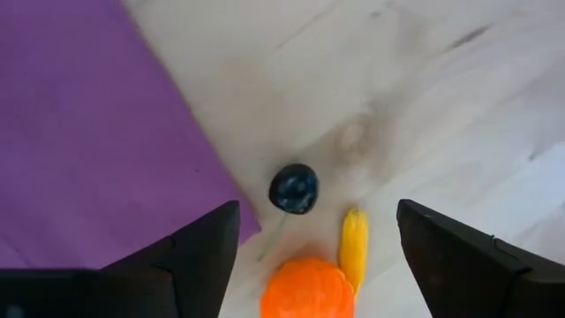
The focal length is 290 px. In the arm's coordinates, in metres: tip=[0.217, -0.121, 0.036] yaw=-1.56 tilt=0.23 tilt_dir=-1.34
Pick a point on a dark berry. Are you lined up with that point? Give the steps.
Dark berry: pixel (294, 187)
Going straight down, the gripper lands at: (290, 181)
Error right in the image: about 0.002 m
Error up in the image: about -0.003 m
Image right, in the arm's axes = (cos(yaw), sin(yaw)) = (cos(-1.56), sin(-1.56)) = (0.011, -1.000)
Image up, in the arm's axes = (-sin(yaw), cos(yaw)) = (1.000, 0.011)
Move = error right * image right + error up * image up = 0.002 * (0.011, -1.000) + (-0.003) * (1.000, 0.011) = (-0.003, -0.002) m
New position = tip + move = (0.217, -0.121) + (-0.003, -0.002) = (0.214, -0.123) m
Length of the move = sqrt((-0.003)^2 + (-0.002)^2) = 0.004 m
Lined up (within 0.02 m)? 0.004 < 0.02, so yes
